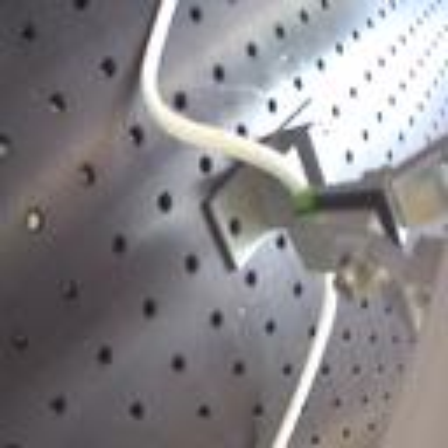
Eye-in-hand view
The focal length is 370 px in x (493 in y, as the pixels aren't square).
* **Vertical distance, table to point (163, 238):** 0.0 inches
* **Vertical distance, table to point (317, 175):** 1.0 inches
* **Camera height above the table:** 5.6 inches
